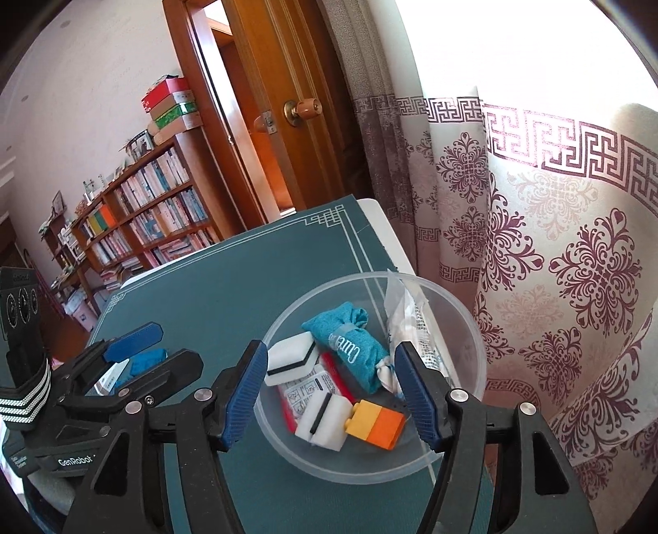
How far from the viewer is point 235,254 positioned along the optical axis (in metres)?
0.49

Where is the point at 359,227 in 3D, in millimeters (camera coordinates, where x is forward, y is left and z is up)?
(435, -51, 89)

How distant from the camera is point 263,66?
39.8 centimetres

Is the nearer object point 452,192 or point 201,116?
point 452,192

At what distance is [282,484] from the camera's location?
17.3cm

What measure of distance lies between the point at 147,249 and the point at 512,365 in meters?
1.96

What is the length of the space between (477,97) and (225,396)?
0.50 meters

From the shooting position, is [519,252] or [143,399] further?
[519,252]

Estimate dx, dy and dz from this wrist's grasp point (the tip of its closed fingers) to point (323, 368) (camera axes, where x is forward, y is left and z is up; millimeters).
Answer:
(100, 8, -49)

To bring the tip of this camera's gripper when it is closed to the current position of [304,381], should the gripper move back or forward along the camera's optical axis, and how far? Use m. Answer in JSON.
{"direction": "forward", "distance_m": 0.092}

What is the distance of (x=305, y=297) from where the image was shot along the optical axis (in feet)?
0.98

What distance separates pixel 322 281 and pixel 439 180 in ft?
1.05

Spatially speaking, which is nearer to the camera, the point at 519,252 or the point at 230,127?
the point at 519,252

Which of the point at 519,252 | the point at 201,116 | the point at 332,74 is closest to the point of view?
the point at 519,252

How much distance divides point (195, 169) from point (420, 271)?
1.15 metres

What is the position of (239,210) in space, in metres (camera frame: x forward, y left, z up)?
(1.410, 0.543, 0.402)

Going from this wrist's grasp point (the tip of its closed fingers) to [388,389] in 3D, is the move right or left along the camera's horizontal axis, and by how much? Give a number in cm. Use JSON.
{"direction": "right", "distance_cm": 4.8}

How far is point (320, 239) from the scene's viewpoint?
44.2 centimetres

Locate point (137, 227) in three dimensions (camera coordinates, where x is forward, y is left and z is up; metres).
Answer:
(1.329, 1.317, 0.346)

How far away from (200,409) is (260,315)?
11.24 inches

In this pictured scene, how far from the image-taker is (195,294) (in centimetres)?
43.0

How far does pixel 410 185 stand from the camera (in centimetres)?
73.5

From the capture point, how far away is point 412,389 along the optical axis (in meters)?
0.09

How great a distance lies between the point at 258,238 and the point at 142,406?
47.6 centimetres

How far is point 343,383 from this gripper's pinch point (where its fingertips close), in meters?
0.11

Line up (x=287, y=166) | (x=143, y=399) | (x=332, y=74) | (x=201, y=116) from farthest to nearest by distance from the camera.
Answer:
(x=201, y=116) → (x=332, y=74) → (x=287, y=166) → (x=143, y=399)

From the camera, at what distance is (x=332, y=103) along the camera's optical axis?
667 mm
